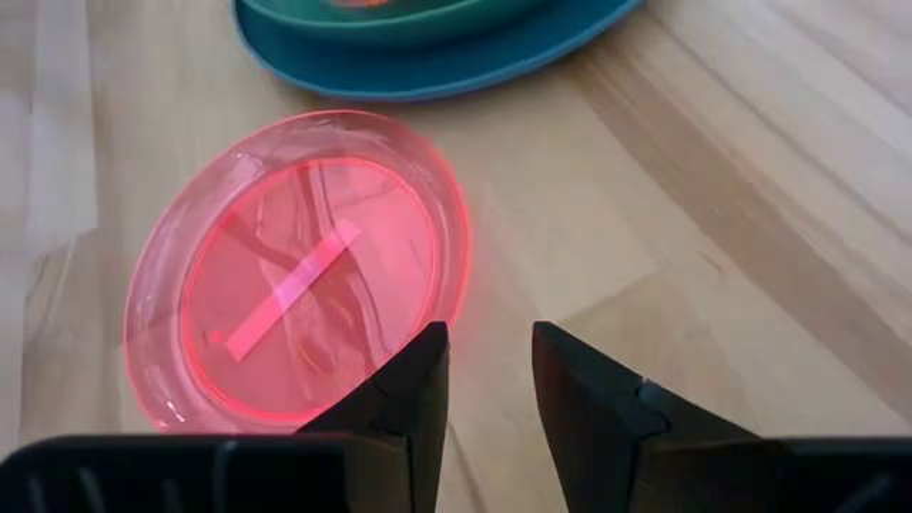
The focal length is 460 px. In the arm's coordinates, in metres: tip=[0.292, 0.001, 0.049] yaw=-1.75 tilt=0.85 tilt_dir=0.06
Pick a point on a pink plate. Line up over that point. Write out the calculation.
Pink plate: pixel (298, 271)
Spot straight below the gripper: (526, 385)
Gap right in the image ~ -0.096 m
Gap up in the image ~ 0.053 m
Image right, in the arm's axes = (cos(yaw), sin(yaw)) = (cos(-1.75), sin(-1.75)) = (-0.178, -0.984)
Image up, in the arm's axes = (-sin(yaw), cos(yaw)) = (0.984, -0.178)
Move = gap right * image right + gap up * image up = -0.096 * (-0.178, -0.984) + 0.053 * (0.984, -0.178) = (0.069, 0.085) m
Target = tip + move = (0.292, 0.001) + (0.069, 0.085) = (0.361, 0.086) m
Distance to move = sqrt(0.069**2 + 0.085**2) = 0.109 m
Already lined up (within 0.02 m)? 0.109 >= 0.02, so no
